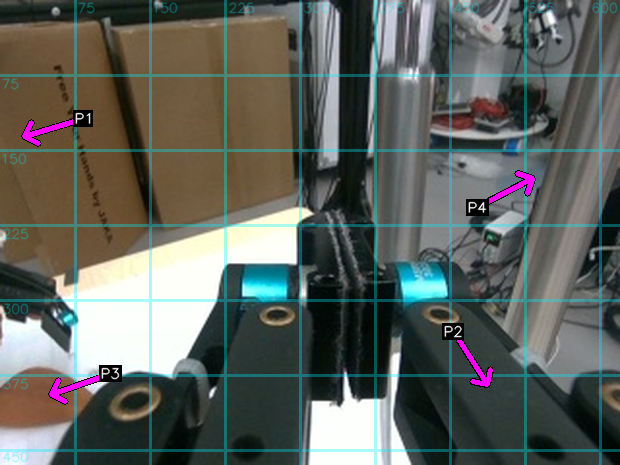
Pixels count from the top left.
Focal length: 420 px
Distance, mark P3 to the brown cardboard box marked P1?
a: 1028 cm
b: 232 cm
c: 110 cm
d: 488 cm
c: 110 cm
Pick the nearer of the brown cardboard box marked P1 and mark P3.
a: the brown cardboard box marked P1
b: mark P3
b: mark P3
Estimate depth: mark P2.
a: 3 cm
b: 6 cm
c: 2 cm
b: 6 cm
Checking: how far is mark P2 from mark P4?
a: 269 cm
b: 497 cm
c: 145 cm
a: 269 cm
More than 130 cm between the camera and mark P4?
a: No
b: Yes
b: Yes
